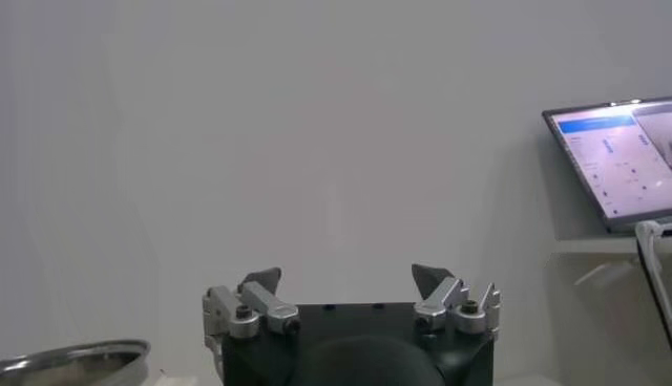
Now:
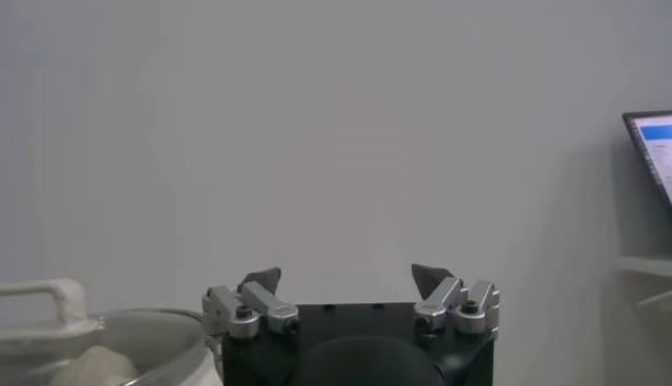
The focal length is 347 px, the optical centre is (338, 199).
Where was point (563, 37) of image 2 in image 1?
[482, 45]
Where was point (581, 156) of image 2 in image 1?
[510, 152]
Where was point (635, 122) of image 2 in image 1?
[553, 118]
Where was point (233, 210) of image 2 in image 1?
[176, 231]
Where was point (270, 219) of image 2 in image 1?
[216, 237]
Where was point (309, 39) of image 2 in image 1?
[245, 55]
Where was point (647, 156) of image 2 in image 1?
[566, 148]
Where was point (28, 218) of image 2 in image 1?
out of view
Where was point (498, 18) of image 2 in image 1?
[423, 30]
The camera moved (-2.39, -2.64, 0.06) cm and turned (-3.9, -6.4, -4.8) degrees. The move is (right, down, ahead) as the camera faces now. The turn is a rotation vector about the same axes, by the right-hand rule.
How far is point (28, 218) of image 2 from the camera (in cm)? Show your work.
In image 1: out of view, so can't triangulate
Estimated depth ≈ 62.8 cm
